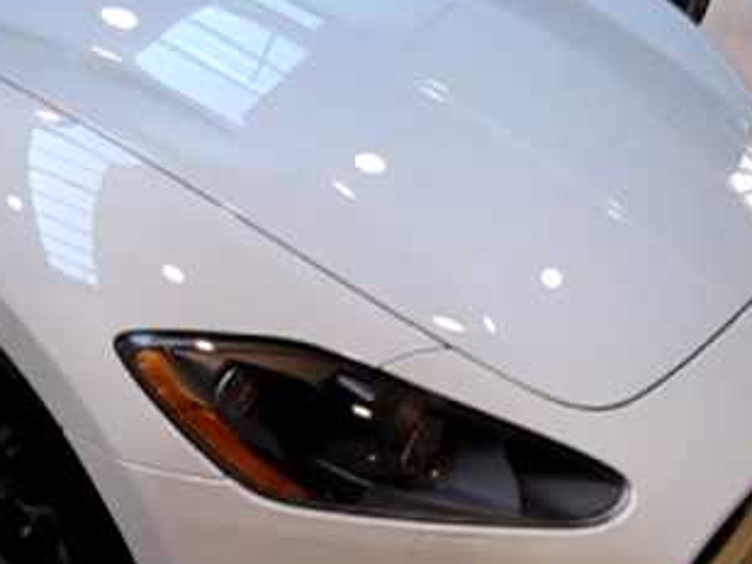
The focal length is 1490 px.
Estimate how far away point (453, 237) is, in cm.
183.0
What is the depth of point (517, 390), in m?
1.73
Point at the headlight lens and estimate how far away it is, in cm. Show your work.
Position in the image: (361, 436)
Edge pixels: (122, 358), (614, 509)
Size in pixels = sqrt((614 - 122)^2 + (509 - 358)^2) = 515 px
Actual size ≈ 58.6 cm
Depth = focal length * actual size / size in pixels = 1490 * 58.6 / 515 = 169.5 cm
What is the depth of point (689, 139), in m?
2.15
